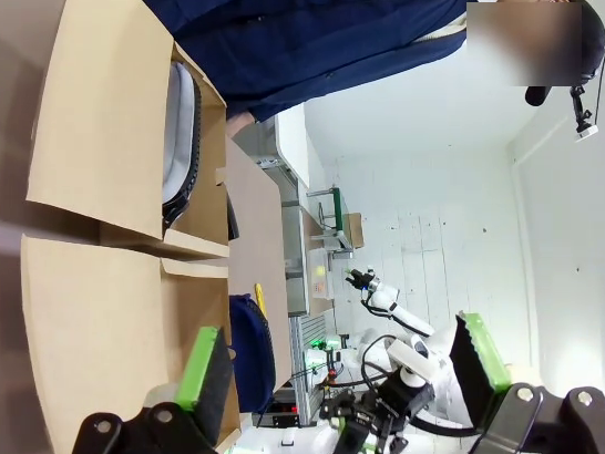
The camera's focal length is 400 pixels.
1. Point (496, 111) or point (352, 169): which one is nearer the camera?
Point (496, 111)
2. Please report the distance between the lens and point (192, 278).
1.8ft
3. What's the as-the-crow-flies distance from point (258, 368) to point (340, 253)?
7.3ft
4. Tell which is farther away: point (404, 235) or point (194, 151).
Point (404, 235)
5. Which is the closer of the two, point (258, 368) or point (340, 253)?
Point (258, 368)
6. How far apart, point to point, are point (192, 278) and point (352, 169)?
11.2ft
